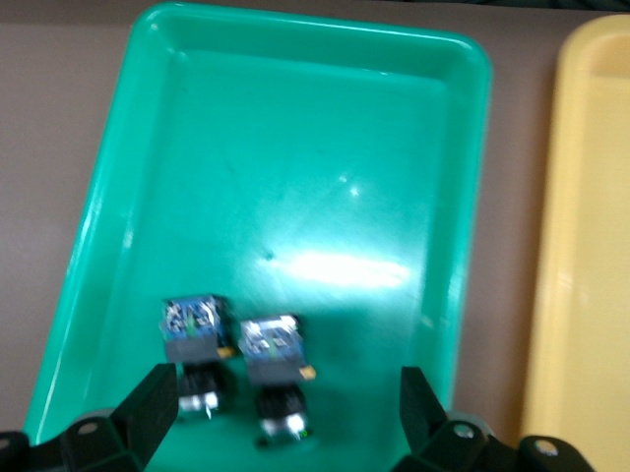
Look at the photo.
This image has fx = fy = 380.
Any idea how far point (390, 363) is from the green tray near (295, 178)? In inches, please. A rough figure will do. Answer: The distance is about 6 in.
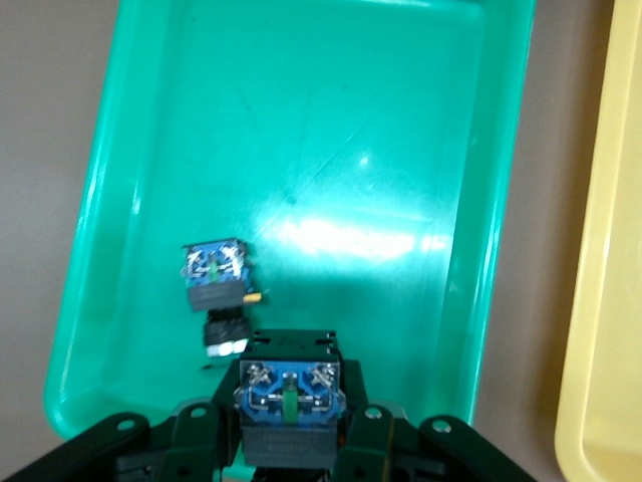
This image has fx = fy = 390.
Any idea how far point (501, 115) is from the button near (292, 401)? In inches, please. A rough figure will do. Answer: The distance is about 8 in.
